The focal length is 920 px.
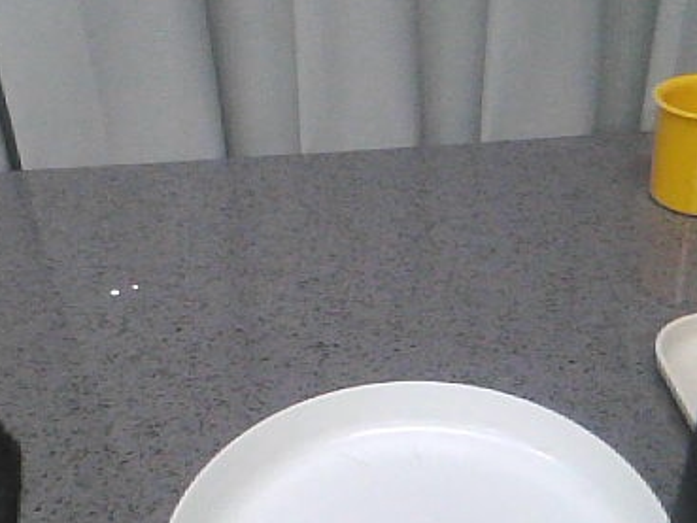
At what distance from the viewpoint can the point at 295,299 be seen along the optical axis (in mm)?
525

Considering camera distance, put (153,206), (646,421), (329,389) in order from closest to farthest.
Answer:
(646,421)
(329,389)
(153,206)

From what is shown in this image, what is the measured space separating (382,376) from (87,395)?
0.480ft

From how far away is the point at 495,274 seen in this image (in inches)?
21.22

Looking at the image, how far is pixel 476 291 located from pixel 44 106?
354 mm

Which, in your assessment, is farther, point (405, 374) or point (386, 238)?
point (386, 238)

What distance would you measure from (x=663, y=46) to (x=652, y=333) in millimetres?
285

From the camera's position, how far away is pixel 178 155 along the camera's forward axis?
0.70 m

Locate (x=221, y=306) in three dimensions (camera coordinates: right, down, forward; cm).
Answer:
(-7.2, 2.6, 52.3)

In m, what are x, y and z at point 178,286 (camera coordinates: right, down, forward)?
(-0.100, 0.015, 0.546)

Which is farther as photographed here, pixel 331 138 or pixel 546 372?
pixel 331 138

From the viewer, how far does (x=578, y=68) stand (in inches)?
27.02

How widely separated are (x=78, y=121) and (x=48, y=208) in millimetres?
76

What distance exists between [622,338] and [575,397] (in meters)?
0.06

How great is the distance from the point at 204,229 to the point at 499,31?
25.4cm

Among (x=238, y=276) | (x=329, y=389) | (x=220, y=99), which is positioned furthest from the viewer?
(x=220, y=99)

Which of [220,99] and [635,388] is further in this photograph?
[220,99]

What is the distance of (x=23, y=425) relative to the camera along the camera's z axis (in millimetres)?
441

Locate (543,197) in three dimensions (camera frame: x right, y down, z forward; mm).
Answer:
(131, -43, 623)

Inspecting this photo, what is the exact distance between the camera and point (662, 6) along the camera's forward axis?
66.8cm

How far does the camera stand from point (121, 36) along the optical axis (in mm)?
651

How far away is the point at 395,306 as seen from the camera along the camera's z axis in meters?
0.52

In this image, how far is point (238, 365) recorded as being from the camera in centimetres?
47.5
